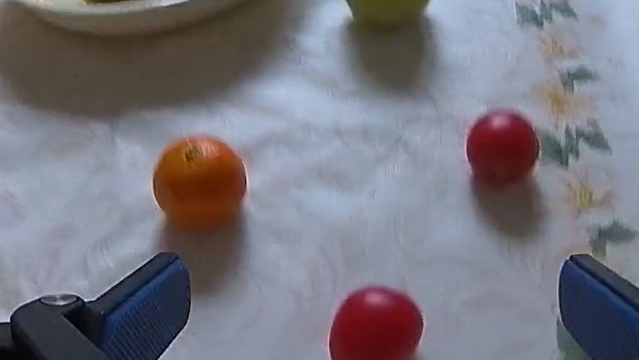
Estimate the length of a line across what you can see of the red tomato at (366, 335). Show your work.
Actual size ≈ 2.8 cm
Edges: (332, 322), (415, 355)
Size in the image = √((415 - 332)² + (355 - 322)²) = 89 px
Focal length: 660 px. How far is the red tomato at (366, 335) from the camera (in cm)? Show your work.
Distance from the camera = focal length · actual size / size in the image = 660 · 2.8 / 89 = 20.8 cm
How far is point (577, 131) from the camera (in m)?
0.291
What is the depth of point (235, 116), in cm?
29.2
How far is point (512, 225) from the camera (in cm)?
25.5
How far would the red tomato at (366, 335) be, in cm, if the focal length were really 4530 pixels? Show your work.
Distance from the camera = focal length · actual size / size in the image = 4530 · 2.8 / 89 = 142.5 cm
